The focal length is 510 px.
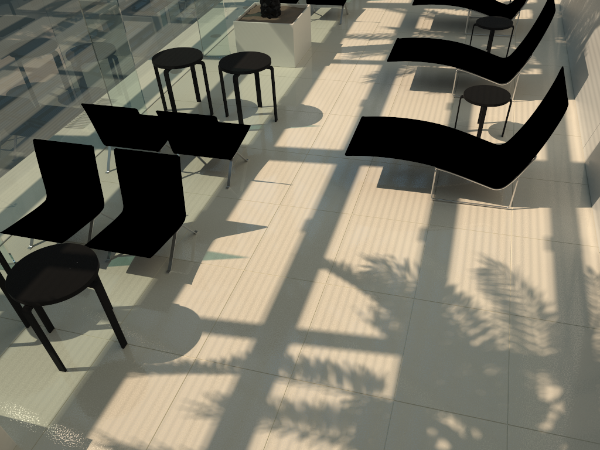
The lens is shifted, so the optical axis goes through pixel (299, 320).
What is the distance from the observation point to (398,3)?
10410 millimetres

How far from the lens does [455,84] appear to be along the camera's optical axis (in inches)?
302

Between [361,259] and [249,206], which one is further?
[249,206]

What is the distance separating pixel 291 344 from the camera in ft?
14.1

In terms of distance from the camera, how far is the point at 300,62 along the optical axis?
335 inches

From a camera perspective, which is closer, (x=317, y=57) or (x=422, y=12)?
(x=317, y=57)

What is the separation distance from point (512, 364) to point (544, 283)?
106 cm

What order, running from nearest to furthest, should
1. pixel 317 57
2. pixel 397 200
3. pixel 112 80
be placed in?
pixel 397 200 → pixel 112 80 → pixel 317 57

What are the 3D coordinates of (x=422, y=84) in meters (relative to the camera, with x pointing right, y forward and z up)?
(1.84, 7.71, 3.55)

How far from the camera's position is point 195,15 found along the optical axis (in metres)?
8.38

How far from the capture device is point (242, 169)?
6.26 metres

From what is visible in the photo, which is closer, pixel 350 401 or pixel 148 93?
pixel 350 401

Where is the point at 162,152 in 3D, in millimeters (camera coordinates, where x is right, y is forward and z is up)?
(-1791, 6630, 2173)

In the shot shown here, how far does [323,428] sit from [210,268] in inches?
83.2

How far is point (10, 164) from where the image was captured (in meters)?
5.35

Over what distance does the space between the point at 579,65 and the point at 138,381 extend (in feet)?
25.0

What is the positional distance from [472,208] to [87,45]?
4912 millimetres

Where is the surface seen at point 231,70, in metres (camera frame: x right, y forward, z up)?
(-0.87, 6.43, 3.15)

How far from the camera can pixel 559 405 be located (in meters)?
3.78

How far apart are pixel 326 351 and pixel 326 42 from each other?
7.13 m

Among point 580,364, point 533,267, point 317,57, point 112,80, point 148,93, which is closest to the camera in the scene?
point 580,364

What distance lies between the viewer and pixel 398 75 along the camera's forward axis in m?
7.98

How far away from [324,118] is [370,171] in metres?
1.50
